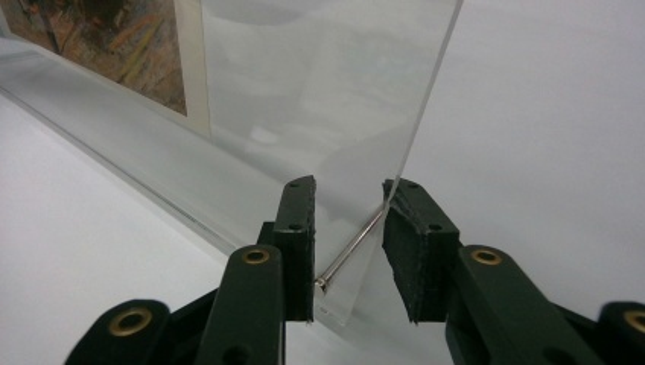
Pixel [618, 195] is how far from the camera?
A. 33.6 centimeters
B. 16.8 centimeters
B. 16.8 centimeters
How much more remote from the camera is pixel [75, 221] than pixel [470, 320]?
A. 11.5 centimeters
B. 6.6 centimeters
C. 3.8 centimeters
A. 11.5 centimeters
At what distance from the camera does pixel [63, 108] appear?
A. 4.4 centimeters
B. 7.8 centimeters
C. 13.7 centimeters
D. 24.1 centimeters
D. 24.1 centimeters
how far away is pixel [470, 320] from pixel [63, 108]
A. 7.5 centimeters
B. 14.8 centimeters
C. 29.2 centimeters
D. 3.8 centimeters
C. 29.2 centimeters
30 centimeters — is pixel [28, 171] closer than that to the camera?
A. Yes
B. No
A. Yes
I'm wondering how far pixel [618, 195] is from pixel [554, 161].
A. 3.2 centimeters
B. 2.1 centimeters
C. 8.0 centimeters
D. 5.1 centimeters
A. 3.2 centimeters
the depth at pixel [554, 161]?
A. 9.2 centimeters
B. 25.8 centimeters
C. 18.3 centimeters
D. 13.0 centimeters
C. 18.3 centimeters
the depth at pixel [470, 169]?
A. 10.0 centimeters
B. 18.3 centimeters
B. 18.3 centimeters
